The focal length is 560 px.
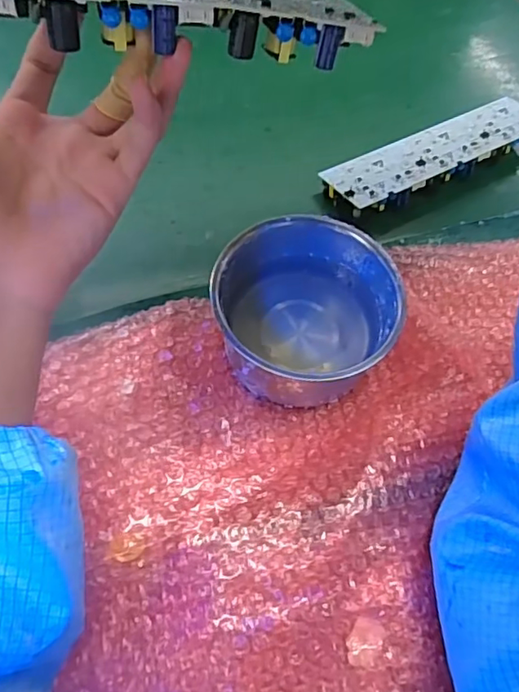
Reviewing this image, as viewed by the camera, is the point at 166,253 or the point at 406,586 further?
the point at 166,253

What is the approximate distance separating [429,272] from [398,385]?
0.101 metres

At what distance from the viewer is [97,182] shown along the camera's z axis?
278mm

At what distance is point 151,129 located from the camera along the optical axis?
10.52 inches

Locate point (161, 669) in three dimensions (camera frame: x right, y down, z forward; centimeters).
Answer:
(-5.3, 17.5, 31.1)

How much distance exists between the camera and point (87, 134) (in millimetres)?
289

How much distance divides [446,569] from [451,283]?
214mm

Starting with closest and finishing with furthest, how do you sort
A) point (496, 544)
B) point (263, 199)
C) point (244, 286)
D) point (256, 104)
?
point (496, 544) < point (244, 286) < point (263, 199) < point (256, 104)

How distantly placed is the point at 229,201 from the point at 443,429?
269 mm

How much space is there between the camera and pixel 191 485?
34.5 centimetres

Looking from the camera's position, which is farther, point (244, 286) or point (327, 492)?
point (244, 286)

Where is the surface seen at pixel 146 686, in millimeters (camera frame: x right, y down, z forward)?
(-60, 182, 308)

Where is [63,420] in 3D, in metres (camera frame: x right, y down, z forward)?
(-0.122, 0.046, 0.354)

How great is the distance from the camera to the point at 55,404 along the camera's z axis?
0.358m

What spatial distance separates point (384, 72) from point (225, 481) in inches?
19.08

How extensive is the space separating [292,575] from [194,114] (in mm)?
425

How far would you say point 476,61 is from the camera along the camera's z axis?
0.595 meters

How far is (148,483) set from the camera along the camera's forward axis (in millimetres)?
344

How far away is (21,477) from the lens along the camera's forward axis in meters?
0.248

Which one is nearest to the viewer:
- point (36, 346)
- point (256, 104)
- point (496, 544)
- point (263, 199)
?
point (36, 346)

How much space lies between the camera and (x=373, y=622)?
32.5cm

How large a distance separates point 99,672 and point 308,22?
35.2 centimetres

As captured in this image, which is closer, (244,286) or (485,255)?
(244,286)
